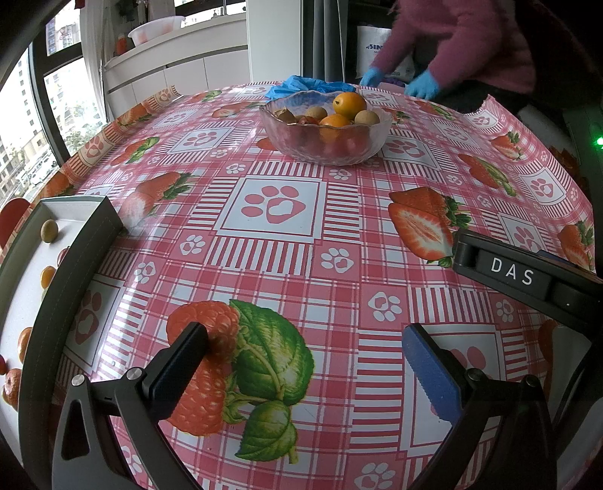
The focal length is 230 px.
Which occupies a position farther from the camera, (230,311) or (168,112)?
(168,112)

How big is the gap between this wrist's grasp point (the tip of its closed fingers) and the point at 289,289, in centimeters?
1.9

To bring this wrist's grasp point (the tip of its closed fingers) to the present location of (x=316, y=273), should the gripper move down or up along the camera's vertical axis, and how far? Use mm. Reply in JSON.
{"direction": "up", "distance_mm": 26}

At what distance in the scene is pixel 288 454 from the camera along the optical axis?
7.9 cm

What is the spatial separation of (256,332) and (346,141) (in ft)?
0.539

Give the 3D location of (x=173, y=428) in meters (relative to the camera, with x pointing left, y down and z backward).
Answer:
(0.067, 0.087, -0.081)

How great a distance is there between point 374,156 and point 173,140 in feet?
0.896

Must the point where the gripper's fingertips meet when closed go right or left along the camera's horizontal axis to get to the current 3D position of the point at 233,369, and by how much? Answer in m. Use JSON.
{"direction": "left", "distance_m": 0.035}

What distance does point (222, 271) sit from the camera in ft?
0.451

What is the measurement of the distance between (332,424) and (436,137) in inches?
14.51

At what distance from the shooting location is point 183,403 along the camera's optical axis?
0.090m

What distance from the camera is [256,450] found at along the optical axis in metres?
0.079

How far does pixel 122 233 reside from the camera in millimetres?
159

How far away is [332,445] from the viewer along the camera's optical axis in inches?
3.19

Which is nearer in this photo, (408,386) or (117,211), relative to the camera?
(408,386)

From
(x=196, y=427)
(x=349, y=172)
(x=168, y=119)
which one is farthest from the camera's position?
(x=168, y=119)

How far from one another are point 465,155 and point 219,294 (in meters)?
0.343

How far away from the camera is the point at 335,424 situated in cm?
8.8

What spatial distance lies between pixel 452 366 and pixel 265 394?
83mm

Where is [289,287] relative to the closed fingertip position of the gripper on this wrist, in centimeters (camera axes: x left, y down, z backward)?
(0.8, -1.8, -0.1)

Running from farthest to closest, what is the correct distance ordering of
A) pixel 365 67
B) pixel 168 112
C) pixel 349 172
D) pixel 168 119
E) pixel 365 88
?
pixel 365 67 → pixel 365 88 → pixel 168 112 → pixel 168 119 → pixel 349 172

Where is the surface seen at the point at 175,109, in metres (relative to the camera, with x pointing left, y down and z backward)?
(0.279, -0.323, -0.372)

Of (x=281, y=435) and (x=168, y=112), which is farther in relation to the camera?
(x=168, y=112)

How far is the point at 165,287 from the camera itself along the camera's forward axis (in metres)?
0.130

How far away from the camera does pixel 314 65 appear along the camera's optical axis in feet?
2.802

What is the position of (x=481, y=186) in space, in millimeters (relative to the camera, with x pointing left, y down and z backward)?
(-206, -83, -202)

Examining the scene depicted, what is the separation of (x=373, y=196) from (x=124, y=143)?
427 millimetres
